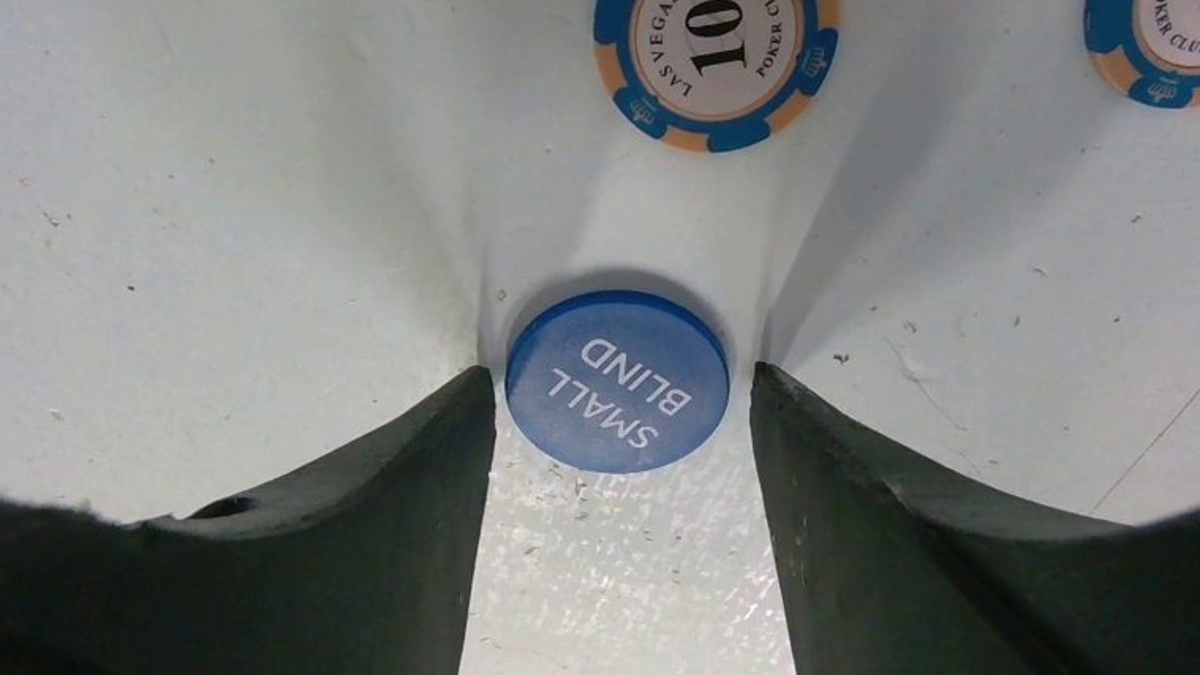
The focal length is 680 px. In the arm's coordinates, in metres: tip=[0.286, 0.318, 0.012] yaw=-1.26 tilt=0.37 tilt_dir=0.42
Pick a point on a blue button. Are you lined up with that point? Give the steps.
Blue button: pixel (615, 365)
Where the gripper would land: (621, 376)
Offset right in the image ≈ -0.002 m
Offset up in the image ≈ 0.005 m
Image right, in the arm's axes = (cos(yaw), sin(yaw)) = (cos(-1.26), sin(-1.26)) = (0.306, -0.952)
Image up, in the arm's axes = (-sin(yaw), cos(yaw)) = (0.952, 0.306)
Move = offset right · image right + offset up · image up = -0.002 · (0.306, -0.952) + 0.005 · (0.952, 0.306) = (0.004, 0.003) m
Target = tip + move = (0.286, 0.318) + (0.004, 0.003) = (0.290, 0.321) m
Distance to move = √(0.004² + 0.003²) = 0.005 m
Lined up (within 0.02 m)? 0.005 < 0.02, so yes
